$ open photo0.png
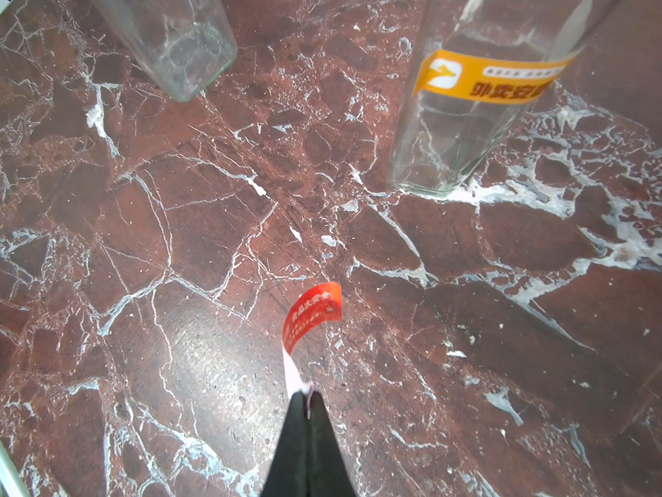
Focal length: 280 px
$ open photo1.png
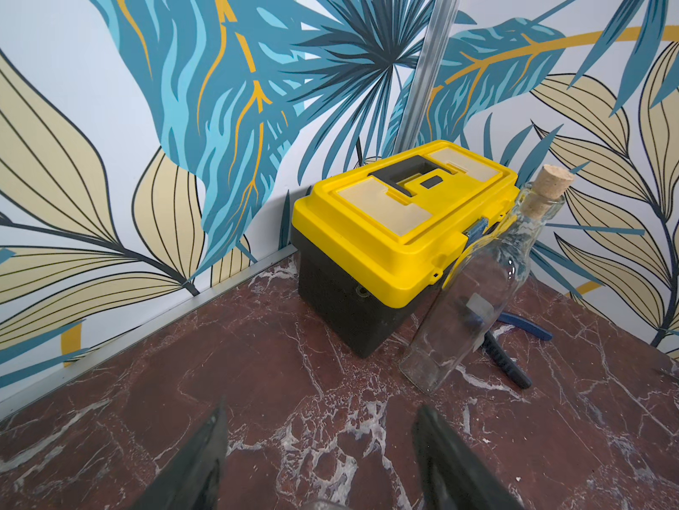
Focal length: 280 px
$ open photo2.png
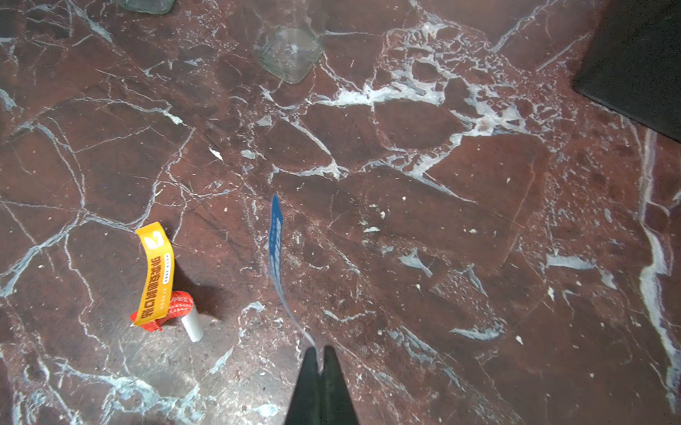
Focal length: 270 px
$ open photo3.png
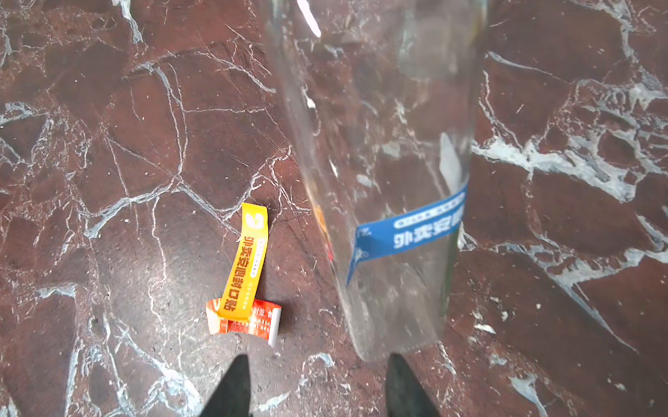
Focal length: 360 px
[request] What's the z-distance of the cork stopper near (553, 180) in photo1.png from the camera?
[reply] around 0.221 m
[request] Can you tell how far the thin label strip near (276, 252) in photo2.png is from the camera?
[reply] around 0.209 m
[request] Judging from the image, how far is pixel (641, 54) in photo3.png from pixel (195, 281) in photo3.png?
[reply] around 0.358 m
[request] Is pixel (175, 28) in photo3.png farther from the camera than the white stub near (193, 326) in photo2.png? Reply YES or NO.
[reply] YES
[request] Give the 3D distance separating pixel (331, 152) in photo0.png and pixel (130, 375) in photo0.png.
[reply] around 0.245 m
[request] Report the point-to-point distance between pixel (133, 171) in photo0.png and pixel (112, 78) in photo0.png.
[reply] around 0.110 m
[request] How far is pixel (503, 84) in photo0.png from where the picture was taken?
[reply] around 0.114 m
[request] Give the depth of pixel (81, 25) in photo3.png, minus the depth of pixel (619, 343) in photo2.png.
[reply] 0.093 m
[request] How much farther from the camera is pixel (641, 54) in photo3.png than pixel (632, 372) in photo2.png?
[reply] 0.055 m
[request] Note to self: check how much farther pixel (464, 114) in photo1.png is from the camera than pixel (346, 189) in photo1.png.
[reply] around 0.260 m
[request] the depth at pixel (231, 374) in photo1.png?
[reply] around 0.343 m
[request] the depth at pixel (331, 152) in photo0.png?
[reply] around 0.246 m
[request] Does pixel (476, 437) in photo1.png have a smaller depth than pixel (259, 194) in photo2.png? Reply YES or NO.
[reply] NO
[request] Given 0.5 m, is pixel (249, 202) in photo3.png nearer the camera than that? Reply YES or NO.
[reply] YES
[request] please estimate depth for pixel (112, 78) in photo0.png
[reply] around 0.281 m
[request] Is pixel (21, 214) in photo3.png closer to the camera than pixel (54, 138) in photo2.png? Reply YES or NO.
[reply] NO
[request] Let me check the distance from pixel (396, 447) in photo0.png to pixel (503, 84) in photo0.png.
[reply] around 0.208 m
